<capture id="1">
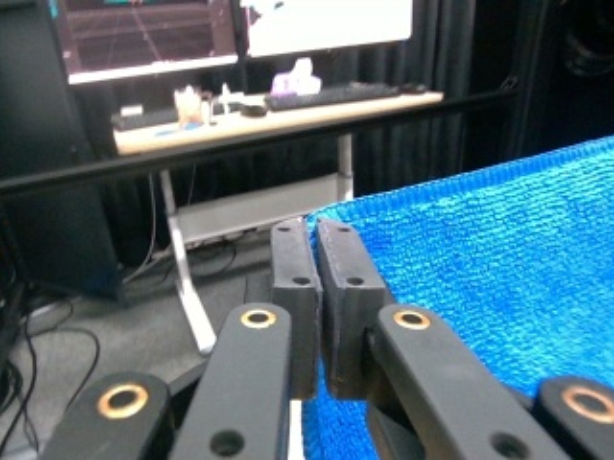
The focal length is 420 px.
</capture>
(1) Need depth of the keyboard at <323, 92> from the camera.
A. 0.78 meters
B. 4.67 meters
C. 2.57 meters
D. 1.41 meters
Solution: D.
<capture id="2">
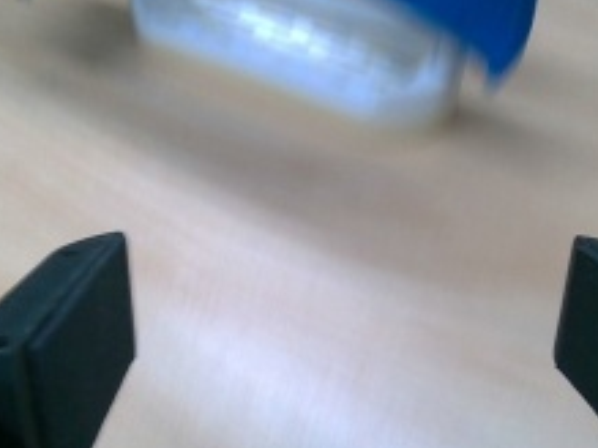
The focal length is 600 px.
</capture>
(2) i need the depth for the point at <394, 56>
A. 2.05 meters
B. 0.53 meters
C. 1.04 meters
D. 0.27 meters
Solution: D.
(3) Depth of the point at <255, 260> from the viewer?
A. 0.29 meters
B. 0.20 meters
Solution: B.
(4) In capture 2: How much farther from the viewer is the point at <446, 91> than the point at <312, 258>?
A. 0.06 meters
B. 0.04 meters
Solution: B.
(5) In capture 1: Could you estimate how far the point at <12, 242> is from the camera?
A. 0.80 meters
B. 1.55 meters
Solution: B.
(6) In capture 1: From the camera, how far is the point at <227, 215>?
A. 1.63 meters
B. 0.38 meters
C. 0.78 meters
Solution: A.
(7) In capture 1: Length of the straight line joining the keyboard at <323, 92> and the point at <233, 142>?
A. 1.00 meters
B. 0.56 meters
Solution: B.
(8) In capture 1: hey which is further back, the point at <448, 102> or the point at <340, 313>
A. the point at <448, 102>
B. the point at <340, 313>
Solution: A.
